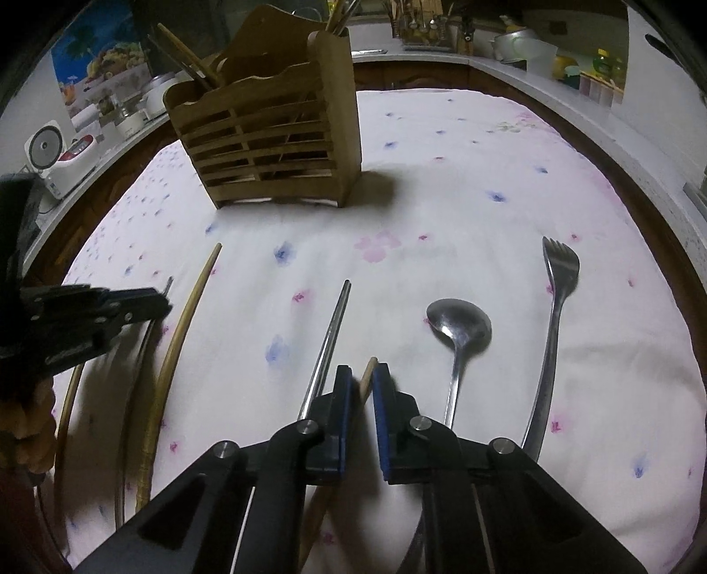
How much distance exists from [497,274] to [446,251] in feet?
0.116

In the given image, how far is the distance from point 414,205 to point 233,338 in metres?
0.156

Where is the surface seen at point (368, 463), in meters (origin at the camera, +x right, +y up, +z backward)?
(0.004, -0.069, -0.103)

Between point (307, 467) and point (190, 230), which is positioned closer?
point (307, 467)

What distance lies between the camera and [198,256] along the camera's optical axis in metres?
0.195

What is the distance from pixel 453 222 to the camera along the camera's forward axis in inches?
7.03

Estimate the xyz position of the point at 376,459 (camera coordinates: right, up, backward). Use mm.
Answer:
(8, -67, -104)

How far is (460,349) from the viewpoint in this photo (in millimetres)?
127

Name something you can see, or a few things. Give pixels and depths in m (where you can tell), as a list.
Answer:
- rice cooker [58, 155]
- spoon [460, 327]: 0.133 m
- fork [557, 283]: 0.138 m

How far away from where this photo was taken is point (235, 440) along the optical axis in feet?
0.372

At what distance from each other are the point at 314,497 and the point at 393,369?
0.071 meters

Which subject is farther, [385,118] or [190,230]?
[385,118]

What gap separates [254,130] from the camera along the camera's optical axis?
0.524 ft

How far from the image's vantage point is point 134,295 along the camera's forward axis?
140 mm

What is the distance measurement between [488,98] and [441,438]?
52.9 centimetres

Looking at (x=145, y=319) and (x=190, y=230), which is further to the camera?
(x=190, y=230)

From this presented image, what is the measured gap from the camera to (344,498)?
9.5 cm

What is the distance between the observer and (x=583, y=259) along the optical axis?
14.7 cm
